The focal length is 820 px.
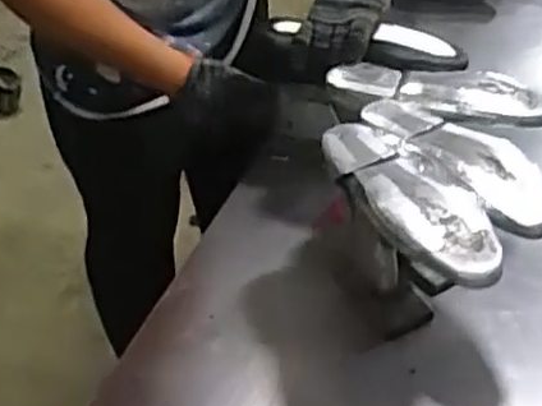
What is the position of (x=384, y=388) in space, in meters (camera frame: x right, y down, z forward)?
(0.115, 0.189, 0.826)

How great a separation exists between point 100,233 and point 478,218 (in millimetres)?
810

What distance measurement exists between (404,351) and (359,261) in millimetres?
119

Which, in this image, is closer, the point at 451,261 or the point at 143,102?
the point at 451,261

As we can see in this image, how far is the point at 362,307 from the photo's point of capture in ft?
2.964

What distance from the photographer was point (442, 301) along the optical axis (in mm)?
924

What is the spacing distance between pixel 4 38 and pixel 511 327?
2077 millimetres

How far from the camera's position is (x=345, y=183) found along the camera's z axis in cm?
83.3

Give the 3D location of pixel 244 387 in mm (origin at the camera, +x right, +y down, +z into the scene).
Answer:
(-23, 186, 845)

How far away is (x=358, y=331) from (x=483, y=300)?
15.3 centimetres

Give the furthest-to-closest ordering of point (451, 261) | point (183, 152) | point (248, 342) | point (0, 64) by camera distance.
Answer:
point (0, 64) > point (183, 152) > point (248, 342) > point (451, 261)

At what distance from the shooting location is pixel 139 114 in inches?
48.04

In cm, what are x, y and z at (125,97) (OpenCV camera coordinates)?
(-19.4, -14.6, 119.6)

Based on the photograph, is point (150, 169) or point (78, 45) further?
point (150, 169)

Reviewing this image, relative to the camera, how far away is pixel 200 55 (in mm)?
1165

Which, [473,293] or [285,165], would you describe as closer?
[473,293]

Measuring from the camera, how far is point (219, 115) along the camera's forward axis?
1.188m

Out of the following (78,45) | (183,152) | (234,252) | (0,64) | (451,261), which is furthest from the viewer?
(0,64)

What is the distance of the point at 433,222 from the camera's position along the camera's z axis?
2.381 ft

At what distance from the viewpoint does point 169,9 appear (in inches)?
44.24

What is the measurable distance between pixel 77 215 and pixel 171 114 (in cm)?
123.1

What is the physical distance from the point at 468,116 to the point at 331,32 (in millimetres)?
212

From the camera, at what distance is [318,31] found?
3.392 feet
